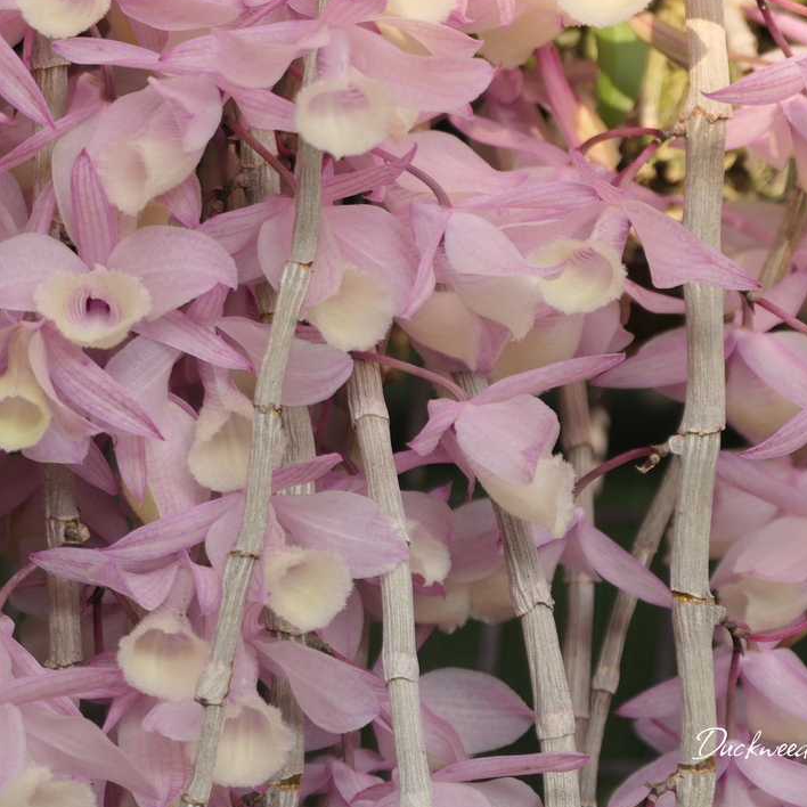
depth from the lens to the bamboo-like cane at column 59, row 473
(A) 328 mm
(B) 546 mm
A
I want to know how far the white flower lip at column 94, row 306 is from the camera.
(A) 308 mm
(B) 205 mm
A
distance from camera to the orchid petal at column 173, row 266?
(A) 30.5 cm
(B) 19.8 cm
A
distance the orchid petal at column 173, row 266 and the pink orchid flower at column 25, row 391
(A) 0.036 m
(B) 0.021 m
A
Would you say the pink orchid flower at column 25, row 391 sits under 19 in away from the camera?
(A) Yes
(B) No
A
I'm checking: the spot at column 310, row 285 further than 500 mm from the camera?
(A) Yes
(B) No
B
